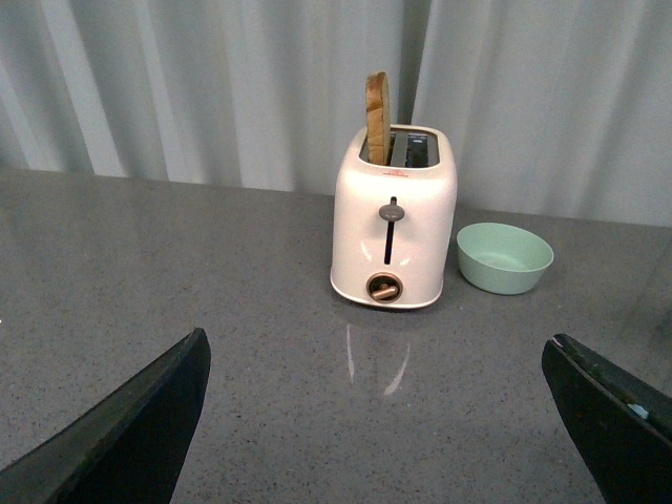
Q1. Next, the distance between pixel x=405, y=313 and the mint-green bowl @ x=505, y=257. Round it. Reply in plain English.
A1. The distance of pixel x=405, y=313 from the mint-green bowl @ x=505, y=257 is about 0.20 m.

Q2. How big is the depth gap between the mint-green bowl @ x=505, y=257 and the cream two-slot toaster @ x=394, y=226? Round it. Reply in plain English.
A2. The mint-green bowl @ x=505, y=257 sits deeper in the scene than the cream two-slot toaster @ x=394, y=226, by 0.17 m.

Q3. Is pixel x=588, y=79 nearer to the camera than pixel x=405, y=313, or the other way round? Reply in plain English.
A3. For pixel x=405, y=313 versus pixel x=588, y=79, closer to the camera is pixel x=405, y=313.

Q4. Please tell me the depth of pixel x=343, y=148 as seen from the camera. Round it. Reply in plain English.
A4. Pixel x=343, y=148 has a depth from the camera of 0.71 m.

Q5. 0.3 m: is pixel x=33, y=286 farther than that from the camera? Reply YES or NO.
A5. YES

